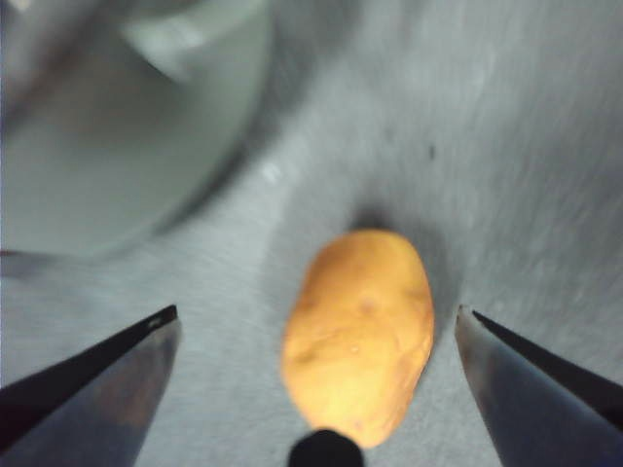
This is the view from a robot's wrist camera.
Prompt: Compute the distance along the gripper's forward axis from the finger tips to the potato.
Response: 2.5cm

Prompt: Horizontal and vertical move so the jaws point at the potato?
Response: 1.5cm right / 2.5cm down

